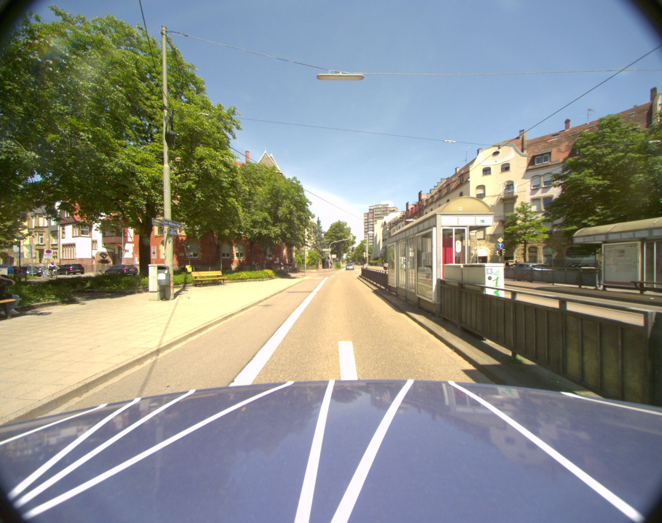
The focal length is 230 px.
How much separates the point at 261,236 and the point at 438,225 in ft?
61.8

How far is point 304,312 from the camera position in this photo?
7839 mm

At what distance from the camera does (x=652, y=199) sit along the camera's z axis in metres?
15.2

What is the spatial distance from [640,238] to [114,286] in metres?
21.6

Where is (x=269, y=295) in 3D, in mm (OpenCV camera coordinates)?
(-3092, 1559, 11461)

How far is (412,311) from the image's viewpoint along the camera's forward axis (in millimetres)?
7207

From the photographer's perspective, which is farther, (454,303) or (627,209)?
(627,209)

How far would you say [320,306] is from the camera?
28.9 ft

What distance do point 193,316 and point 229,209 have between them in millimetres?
12145

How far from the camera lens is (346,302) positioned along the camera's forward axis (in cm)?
967

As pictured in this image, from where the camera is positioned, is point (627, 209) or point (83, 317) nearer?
point (83, 317)

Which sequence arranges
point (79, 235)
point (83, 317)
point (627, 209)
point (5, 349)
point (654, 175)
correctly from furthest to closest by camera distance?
1. point (79, 235)
2. point (627, 209)
3. point (654, 175)
4. point (83, 317)
5. point (5, 349)

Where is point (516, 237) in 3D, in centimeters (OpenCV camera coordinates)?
(2520, -359, 3184)

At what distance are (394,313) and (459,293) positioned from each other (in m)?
3.07

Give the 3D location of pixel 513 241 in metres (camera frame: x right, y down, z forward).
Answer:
(26.22, -3.24, 33.61)

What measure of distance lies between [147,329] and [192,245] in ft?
100

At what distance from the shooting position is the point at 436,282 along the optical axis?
5.62 metres

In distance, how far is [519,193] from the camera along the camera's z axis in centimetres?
3522

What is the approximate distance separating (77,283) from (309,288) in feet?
39.9

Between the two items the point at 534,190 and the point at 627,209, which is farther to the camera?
the point at 534,190

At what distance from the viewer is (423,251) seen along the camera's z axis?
6.28 m

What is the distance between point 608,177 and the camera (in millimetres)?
18429

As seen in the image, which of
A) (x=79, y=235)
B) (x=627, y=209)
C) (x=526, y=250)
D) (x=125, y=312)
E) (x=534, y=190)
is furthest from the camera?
(x=79, y=235)
